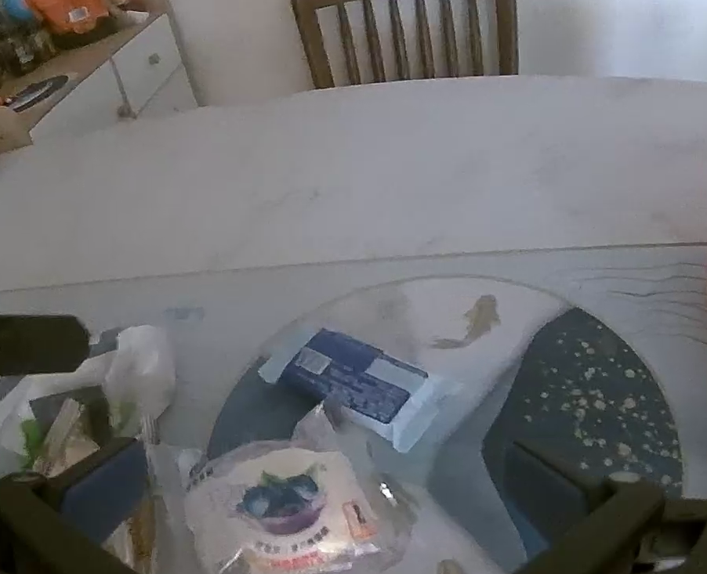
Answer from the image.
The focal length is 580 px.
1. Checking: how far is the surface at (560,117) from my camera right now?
Roughly 507 mm from the viewpoint.
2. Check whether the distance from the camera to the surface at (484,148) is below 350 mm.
nope
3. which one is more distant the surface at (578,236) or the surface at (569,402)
That's the surface at (578,236).
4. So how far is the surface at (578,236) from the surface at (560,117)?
Best guess: 179 mm.
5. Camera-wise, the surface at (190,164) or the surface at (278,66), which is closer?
It's the surface at (190,164).
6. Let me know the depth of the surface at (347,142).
527 mm or so.
